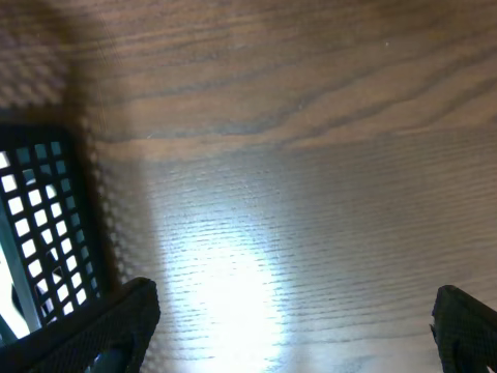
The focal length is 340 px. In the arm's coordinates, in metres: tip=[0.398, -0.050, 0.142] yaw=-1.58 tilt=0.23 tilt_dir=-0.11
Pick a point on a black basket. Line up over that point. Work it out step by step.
Black basket: pixel (21, 156)
Going straight down, the gripper lands at: (289, 190)
Offset right in the picture: about -0.146 m
Offset up in the picture: about 0.031 m
Picture right, in the arm's axes = (cos(yaw), sin(yaw)) = (cos(-1.58), sin(-1.58)) = (-0.009, -1.000)
Picture up, in the arm's axes = (-sin(yaw), cos(yaw)) = (1.000, -0.009)
Move = offset right * picture right + offset up * picture up = -0.146 * (-0.009, -1.000) + 0.031 * (1.000, -0.009) = (0.032, 0.146) m
New position = tip + move = (0.398, -0.050) + (0.032, 0.146) = (0.430, 0.096) m
Distance to move = sqrt(0.032^2 + 0.146^2) = 0.149 m
Lined up before moving (within 0.02 m)? 0.149 >= 0.02, so no
